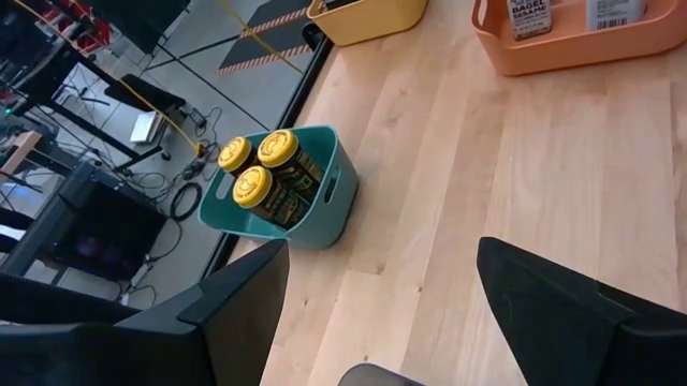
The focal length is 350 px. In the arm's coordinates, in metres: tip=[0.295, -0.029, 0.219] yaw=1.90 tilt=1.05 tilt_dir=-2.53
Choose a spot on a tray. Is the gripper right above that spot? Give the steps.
Tray: at (571, 47)
Where the gripper would land: (490, 374)
Offset right in the image ≈ 0.157 m
Offset up in the image ≈ 0.284 m
Image right, in the arm's axes = (cos(yaw), sin(yaw)) = (cos(1.90), sin(1.90)) = (-0.323, 0.946)
Image up, in the arm's axes = (-sin(yaw), cos(yaw)) = (-0.946, -0.323)
Move = offset right × image right + offset up × image up = 0.157 × (-0.323, 0.946) + 0.284 × (-0.946, -0.323) = (-0.319, 0.057) m
Goal = tip + move = (0.295, -0.029) + (-0.319, 0.057) = (-0.024, 0.028) m
Length of the move = √((-0.319)² + 0.057²) = 0.324 m
Lined up (within 0.02 m)? 0.324 ≥ 0.02, so no
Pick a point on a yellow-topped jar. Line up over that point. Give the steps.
Yellow-topped jar: at (282, 156)
Where the gripper would land: (490, 374)
Offset right in the image ≈ -0.157 m
Offset up in the image ≈ 0.221 m
Image right, in the arm's axes = (cos(yaw), sin(yaw)) = (cos(1.90), sin(1.90)) = (-0.323, 0.946)
Image up, in the arm's axes = (-sin(yaw), cos(yaw)) = (-0.946, -0.323)
Move = offset right × image right + offset up × image up = -0.157 × (-0.323, 0.946) + 0.221 × (-0.946, -0.323) = (-0.158, -0.220) m
Goal = tip + move = (0.295, -0.029) + (-0.158, -0.220) = (0.137, -0.249) m
Length of the move = √((-0.158)² + (-0.220)²) = 0.271 m
Already lined up (within 0.02 m)? 0.271 ≥ 0.02, so no
